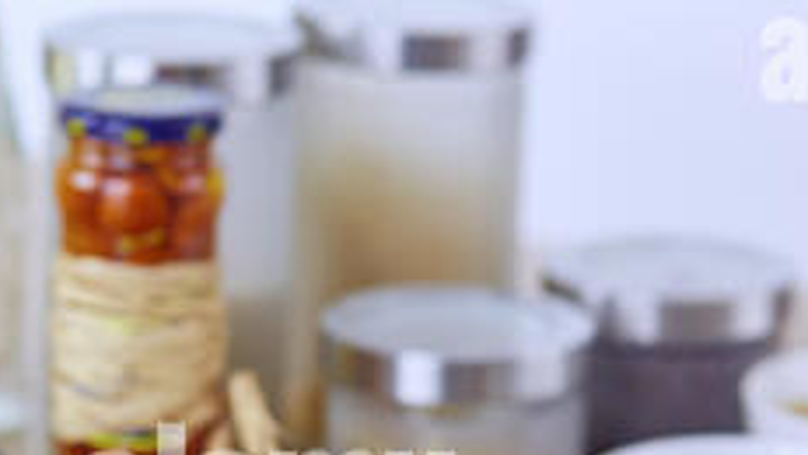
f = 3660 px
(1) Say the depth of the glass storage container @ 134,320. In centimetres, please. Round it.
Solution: Roughly 133 cm from the viewpoint.
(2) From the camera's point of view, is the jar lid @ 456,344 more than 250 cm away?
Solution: no
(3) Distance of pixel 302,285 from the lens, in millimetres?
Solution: Roughly 1495 mm.
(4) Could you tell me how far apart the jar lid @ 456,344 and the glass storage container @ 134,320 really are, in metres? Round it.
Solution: Roughly 0.13 m.
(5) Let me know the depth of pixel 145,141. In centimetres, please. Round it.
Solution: Its depth is about 131 cm.
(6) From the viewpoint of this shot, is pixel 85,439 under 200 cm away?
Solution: yes
